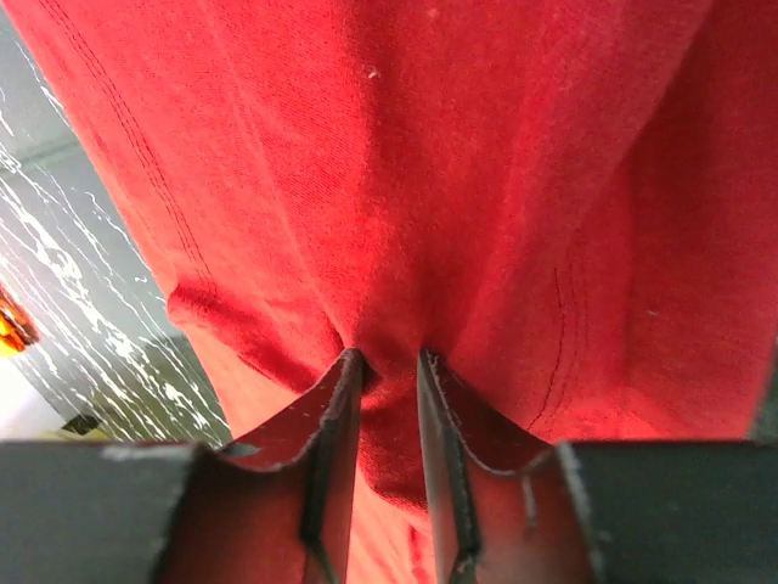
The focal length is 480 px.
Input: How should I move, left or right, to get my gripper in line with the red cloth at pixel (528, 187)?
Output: Right.
